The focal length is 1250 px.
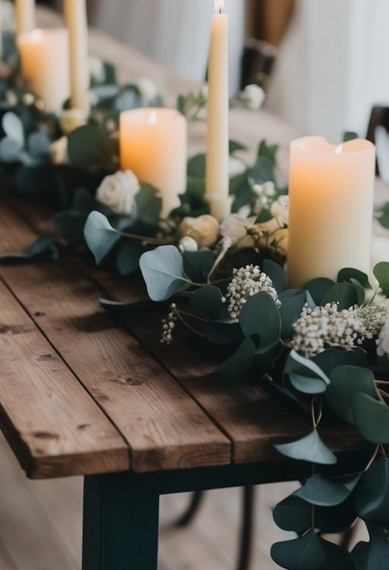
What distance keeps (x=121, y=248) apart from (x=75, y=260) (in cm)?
9

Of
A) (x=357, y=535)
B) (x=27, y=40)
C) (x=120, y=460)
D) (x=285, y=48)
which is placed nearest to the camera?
(x=120, y=460)

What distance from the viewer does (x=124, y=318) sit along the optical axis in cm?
141

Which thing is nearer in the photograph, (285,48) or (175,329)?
(175,329)

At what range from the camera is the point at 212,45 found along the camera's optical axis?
142 cm

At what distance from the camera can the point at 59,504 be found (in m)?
2.60

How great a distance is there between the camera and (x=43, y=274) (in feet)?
5.07

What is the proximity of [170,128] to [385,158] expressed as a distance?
98 centimetres

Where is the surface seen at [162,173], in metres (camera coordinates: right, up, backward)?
(-0.04, 0.14, -1.57)

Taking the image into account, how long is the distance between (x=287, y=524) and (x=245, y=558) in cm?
115

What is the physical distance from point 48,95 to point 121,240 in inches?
23.0

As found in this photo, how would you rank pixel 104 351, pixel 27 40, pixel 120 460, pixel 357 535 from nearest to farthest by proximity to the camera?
pixel 120 460, pixel 104 351, pixel 27 40, pixel 357 535

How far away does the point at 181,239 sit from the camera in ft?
4.77

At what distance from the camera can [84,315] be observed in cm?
142

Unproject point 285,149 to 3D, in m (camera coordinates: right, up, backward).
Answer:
(0.15, 0.23, -2.08)

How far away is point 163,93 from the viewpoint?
2073 mm

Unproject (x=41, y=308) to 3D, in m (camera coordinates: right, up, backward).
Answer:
(-0.17, -0.03, -1.43)

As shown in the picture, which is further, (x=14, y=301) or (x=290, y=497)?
(x=14, y=301)

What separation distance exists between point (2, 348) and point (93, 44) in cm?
174

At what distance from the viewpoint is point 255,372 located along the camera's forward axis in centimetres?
125

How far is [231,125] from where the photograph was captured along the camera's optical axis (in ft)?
7.31

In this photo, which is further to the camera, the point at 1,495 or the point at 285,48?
the point at 285,48

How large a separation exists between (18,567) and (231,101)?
1.02m
